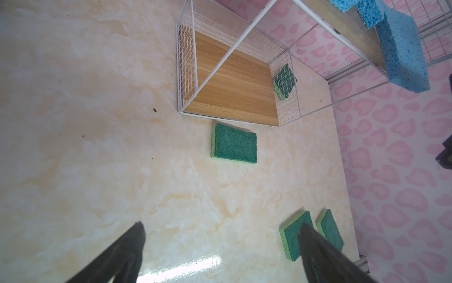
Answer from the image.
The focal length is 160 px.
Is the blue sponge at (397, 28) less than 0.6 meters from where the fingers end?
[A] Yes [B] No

A

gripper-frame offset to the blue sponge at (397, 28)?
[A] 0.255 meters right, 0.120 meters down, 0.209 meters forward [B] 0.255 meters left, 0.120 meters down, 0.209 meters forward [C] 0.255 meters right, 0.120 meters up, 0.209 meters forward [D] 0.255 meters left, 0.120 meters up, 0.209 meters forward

C

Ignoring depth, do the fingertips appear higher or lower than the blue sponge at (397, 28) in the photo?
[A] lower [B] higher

A

